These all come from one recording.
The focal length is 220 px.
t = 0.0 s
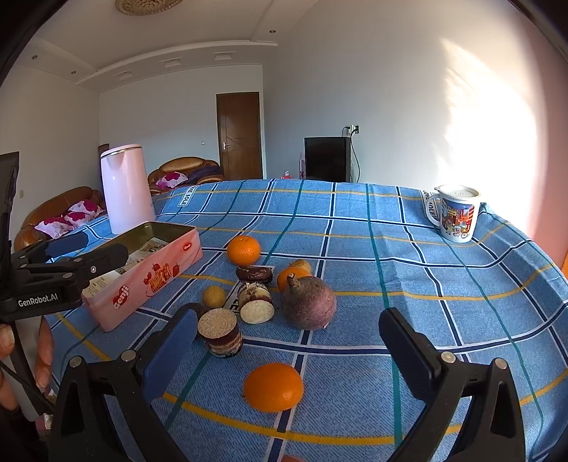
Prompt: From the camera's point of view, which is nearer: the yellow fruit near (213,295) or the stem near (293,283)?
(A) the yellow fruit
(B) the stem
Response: (B)

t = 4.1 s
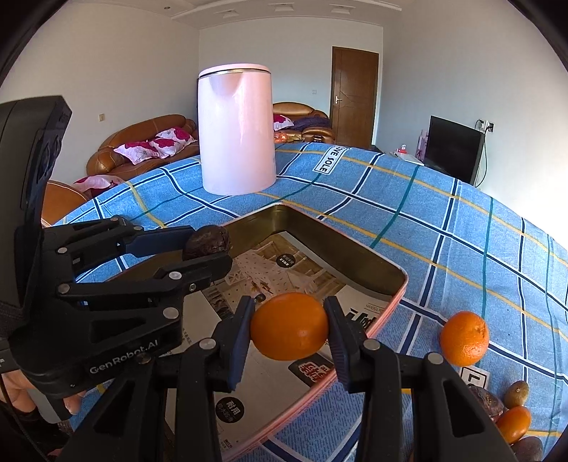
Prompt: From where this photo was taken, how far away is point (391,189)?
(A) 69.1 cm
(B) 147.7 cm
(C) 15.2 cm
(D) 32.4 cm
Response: (D)

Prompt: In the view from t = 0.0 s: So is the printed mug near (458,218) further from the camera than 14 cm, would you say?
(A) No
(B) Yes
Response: (B)

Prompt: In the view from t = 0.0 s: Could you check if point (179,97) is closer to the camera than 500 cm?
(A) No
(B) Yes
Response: (B)

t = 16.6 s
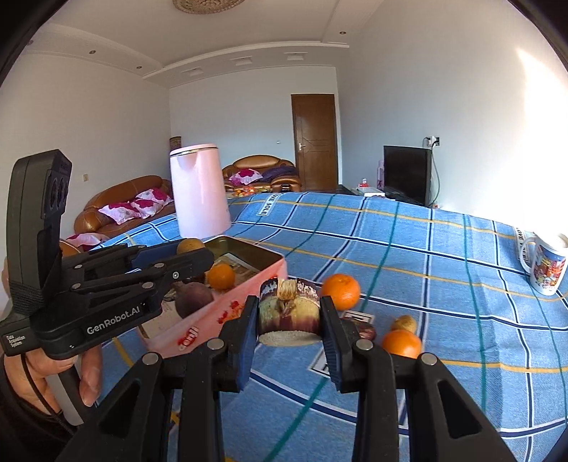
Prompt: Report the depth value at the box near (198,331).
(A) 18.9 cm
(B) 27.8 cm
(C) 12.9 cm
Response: (A)

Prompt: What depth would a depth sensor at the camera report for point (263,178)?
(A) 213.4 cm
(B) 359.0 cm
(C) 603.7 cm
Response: (B)

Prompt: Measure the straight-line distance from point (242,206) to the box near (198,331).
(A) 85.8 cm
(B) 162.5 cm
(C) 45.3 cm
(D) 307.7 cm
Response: (C)

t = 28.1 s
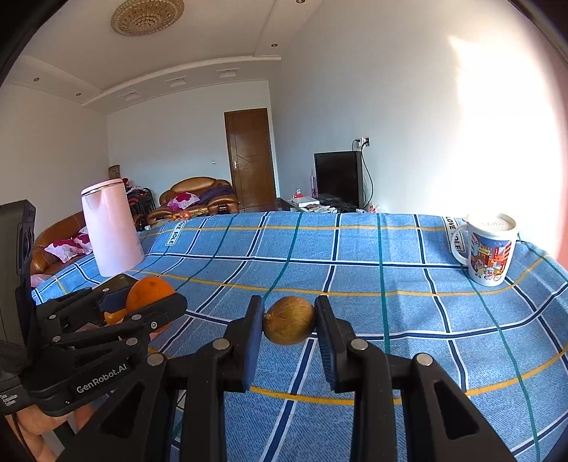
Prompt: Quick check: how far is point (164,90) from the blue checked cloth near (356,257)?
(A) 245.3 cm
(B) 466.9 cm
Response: (B)

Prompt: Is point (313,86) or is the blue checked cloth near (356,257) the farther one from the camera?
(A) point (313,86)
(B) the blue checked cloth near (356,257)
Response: (A)

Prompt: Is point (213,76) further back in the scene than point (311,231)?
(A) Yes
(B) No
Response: (A)

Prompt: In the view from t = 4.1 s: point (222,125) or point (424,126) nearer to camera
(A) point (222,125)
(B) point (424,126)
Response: (A)

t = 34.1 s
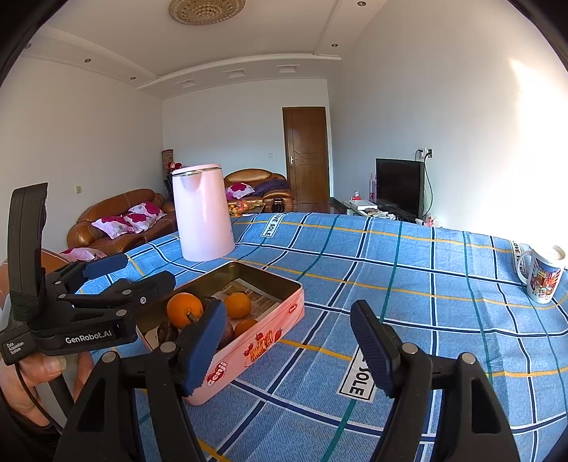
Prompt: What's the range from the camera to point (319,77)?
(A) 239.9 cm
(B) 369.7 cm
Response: (B)

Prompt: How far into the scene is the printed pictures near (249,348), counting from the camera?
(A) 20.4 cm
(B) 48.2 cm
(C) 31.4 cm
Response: (A)

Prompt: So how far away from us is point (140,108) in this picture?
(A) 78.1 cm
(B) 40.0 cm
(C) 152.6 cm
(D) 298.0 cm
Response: (D)

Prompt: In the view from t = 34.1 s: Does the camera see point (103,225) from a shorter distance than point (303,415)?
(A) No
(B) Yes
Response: (A)

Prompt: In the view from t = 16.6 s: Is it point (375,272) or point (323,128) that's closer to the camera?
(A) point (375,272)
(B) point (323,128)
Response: (A)

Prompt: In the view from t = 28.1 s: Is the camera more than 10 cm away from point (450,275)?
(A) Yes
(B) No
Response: (A)

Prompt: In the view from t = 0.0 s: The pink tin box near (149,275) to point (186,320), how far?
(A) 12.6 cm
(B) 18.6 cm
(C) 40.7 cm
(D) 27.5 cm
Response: (B)

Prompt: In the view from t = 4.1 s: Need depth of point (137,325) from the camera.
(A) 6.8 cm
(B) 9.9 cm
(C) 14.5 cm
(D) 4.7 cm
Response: (A)

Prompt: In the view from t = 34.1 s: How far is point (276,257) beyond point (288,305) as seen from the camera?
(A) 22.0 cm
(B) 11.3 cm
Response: (A)

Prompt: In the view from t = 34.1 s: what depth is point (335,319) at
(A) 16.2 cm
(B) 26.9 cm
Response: (B)

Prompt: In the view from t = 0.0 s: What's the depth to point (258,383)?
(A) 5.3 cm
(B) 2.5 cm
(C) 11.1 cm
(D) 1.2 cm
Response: (C)

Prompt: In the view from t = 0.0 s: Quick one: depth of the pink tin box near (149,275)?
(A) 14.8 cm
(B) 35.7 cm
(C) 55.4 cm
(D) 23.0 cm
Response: (D)

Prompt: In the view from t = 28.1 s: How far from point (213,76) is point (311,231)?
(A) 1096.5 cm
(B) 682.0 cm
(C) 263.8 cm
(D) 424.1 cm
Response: (D)

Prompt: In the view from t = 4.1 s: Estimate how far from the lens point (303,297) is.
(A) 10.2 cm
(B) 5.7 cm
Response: (A)

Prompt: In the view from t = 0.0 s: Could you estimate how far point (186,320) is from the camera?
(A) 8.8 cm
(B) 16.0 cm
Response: (A)

